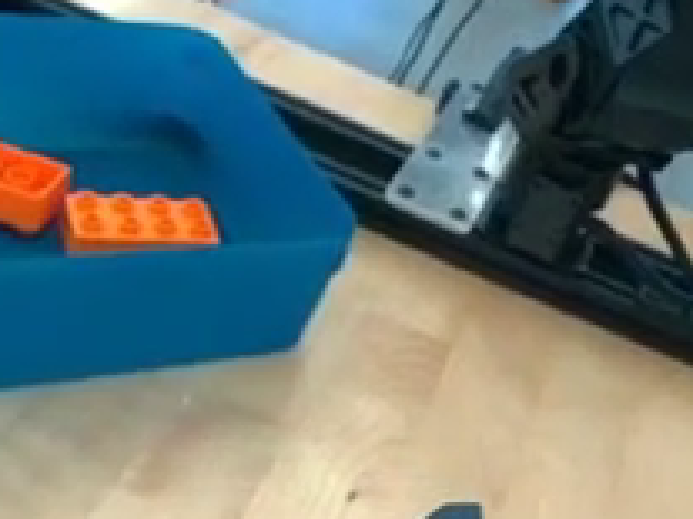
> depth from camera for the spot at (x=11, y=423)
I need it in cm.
42.8 cm
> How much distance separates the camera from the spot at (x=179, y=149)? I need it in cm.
59.8 cm
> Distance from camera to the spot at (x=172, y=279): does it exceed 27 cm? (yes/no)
yes
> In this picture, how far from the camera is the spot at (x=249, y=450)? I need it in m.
0.445 m
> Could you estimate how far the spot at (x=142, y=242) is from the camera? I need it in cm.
50.4 cm
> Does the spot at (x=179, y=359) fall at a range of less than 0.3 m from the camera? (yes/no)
no
